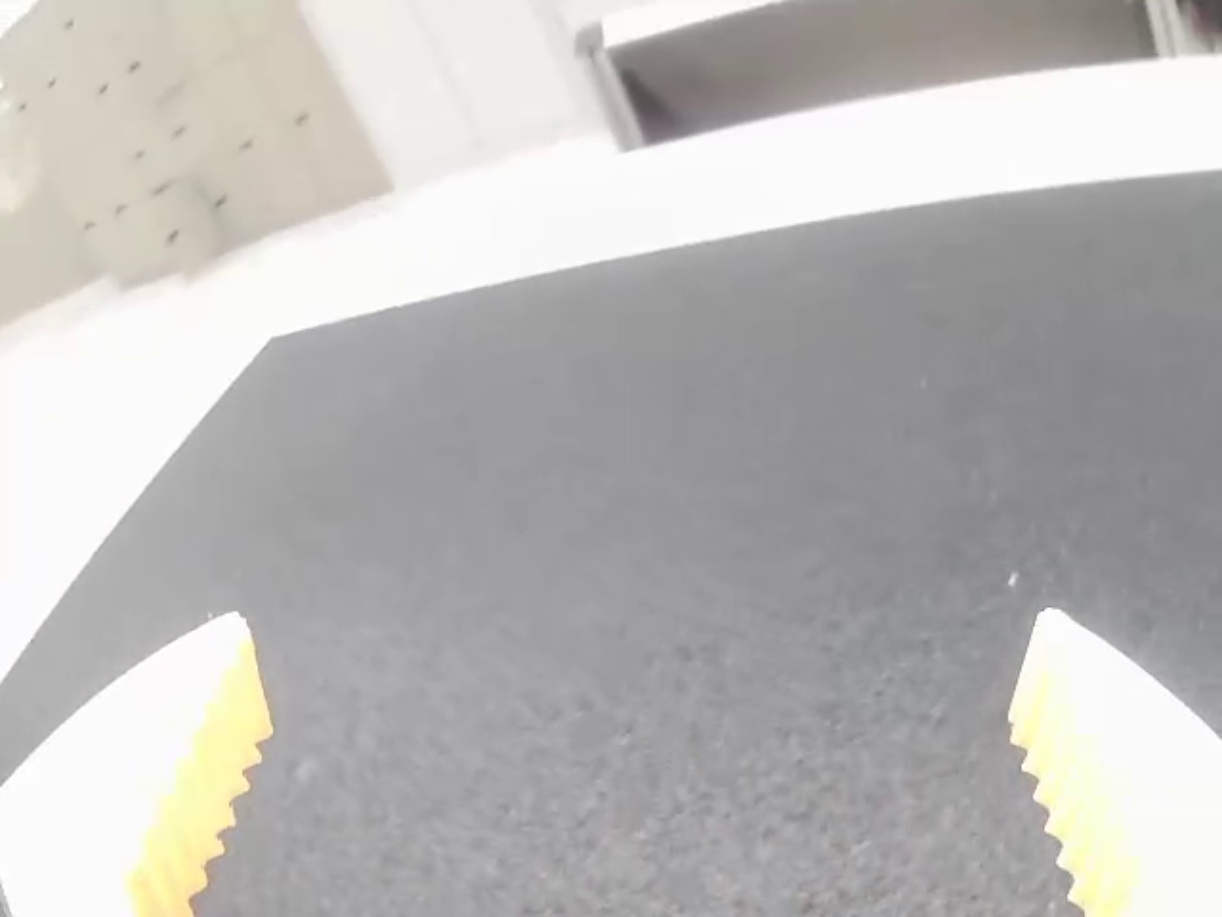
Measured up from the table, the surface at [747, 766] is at 0.0 cm.
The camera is 32.5 cm above the table.
